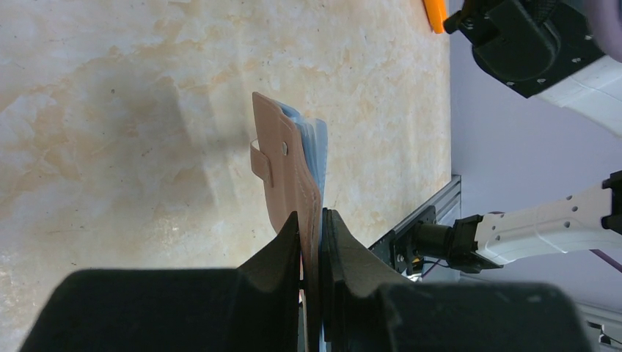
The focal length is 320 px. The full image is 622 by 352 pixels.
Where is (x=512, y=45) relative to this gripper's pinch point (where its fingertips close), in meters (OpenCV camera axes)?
(0.111, -0.094, 0.029)

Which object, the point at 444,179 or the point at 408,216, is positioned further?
the point at 444,179

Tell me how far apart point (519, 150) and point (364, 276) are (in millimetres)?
792

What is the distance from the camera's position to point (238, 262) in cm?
29.3

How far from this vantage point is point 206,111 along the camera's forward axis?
25.8 centimetres

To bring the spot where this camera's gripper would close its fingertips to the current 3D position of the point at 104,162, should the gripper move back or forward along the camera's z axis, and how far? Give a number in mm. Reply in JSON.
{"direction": "forward", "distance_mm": 54}

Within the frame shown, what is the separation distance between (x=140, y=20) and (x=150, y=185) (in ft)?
0.38

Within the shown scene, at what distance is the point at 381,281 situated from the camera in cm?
7.5

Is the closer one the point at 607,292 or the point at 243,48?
the point at 243,48

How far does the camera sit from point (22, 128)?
17.2 centimetres

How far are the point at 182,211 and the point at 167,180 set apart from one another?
27 mm

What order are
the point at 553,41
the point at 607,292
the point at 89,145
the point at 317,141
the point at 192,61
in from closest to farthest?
the point at 317,141 → the point at 553,41 → the point at 89,145 → the point at 192,61 → the point at 607,292

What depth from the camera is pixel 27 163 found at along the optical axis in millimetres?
175

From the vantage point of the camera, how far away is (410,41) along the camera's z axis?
0.55 m

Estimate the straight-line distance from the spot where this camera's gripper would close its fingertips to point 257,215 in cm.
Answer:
16.9

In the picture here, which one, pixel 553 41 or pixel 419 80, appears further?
pixel 419 80

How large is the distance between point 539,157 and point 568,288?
326 mm

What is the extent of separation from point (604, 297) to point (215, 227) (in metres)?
0.88

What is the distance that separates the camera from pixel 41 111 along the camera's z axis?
17.8 cm

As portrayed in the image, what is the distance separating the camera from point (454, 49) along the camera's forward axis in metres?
0.73

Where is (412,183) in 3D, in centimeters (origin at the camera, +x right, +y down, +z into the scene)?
(18.1, 1.5, 59.7)

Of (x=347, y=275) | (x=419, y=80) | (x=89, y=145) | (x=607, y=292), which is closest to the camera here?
(x=347, y=275)

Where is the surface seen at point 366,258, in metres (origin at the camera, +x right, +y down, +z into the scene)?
(0.015, 0.024, 0.093)

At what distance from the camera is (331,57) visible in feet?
1.25

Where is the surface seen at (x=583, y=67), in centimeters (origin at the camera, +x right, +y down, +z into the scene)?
(15.9, -6.5, 18.6)

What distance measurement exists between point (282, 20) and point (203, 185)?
0.18 m

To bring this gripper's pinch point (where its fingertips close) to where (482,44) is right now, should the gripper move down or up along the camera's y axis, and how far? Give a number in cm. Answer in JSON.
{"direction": "up", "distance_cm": 9.7}
